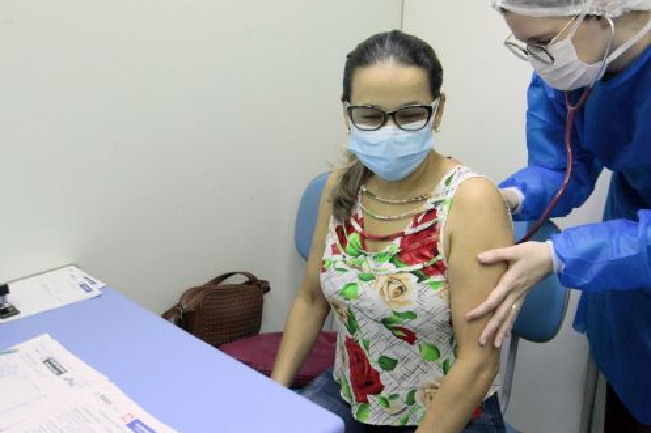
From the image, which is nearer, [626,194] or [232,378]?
[232,378]

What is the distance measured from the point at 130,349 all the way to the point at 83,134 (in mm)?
591

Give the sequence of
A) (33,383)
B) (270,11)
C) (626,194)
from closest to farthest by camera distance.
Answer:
(33,383) < (626,194) < (270,11)

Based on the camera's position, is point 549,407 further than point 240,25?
Yes

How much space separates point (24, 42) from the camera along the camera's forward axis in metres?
1.32

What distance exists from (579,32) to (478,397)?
705 mm

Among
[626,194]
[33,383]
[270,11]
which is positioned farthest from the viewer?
[270,11]

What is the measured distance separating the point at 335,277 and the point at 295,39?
89 cm

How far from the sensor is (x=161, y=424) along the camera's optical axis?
89 centimetres

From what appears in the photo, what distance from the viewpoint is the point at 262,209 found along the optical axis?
1.91m

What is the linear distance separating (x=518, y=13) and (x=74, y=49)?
957 millimetres

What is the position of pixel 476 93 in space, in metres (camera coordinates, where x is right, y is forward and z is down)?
(0.49, 2.02, -0.40)

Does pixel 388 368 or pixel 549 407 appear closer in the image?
pixel 388 368

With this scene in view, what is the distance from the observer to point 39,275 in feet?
4.71

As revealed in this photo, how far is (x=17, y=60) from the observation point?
132cm

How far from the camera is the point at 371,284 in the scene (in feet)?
3.95

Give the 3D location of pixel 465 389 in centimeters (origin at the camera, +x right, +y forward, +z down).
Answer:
(26, 113, 32)

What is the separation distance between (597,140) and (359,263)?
61 cm

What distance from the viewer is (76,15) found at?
54.7 inches

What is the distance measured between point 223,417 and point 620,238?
0.75 metres

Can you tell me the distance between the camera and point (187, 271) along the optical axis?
1.74 m

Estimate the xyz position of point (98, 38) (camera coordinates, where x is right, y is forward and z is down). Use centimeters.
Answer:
(-53, 143, -41)

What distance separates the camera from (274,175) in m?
1.91
